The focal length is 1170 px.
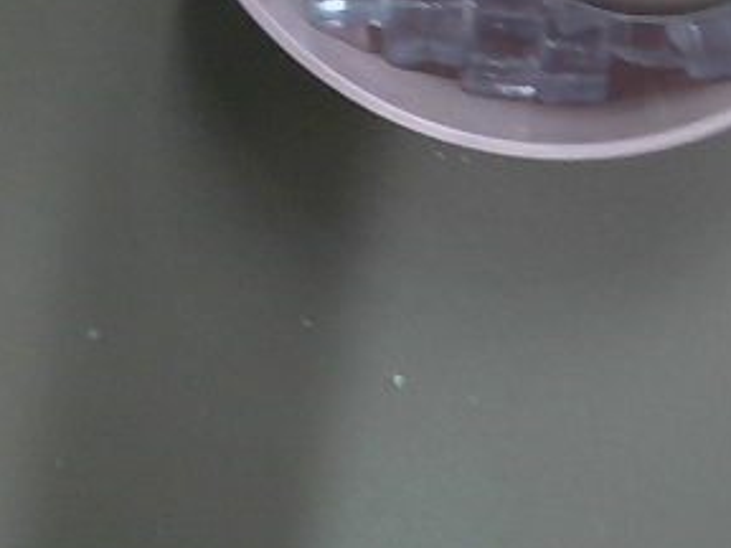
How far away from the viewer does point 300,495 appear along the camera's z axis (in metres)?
0.392

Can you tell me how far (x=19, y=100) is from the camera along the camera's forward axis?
388 millimetres

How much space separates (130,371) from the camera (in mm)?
393

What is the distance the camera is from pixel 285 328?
0.387 m

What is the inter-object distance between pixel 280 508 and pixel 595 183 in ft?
0.476

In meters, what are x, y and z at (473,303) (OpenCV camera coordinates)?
(0.035, 0.010, 0.380)

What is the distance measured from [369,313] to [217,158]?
6.9cm

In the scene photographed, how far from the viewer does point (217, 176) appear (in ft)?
1.260

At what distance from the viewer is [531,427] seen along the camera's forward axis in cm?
38.2

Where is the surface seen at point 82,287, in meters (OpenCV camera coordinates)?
(-0.088, 0.004, 0.392)

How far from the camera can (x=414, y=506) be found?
1.275 feet

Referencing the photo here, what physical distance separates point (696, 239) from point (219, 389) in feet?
0.527

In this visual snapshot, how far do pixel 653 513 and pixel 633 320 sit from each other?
0.063 metres

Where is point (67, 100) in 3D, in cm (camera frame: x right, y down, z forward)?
(-9.3, -5.6, 38.6)

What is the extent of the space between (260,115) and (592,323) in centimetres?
12.6

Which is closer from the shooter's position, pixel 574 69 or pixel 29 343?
pixel 574 69

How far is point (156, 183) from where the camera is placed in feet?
1.267

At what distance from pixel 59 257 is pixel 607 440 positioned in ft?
0.605

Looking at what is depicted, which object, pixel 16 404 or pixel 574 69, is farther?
pixel 16 404

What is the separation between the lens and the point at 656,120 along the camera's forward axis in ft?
0.949
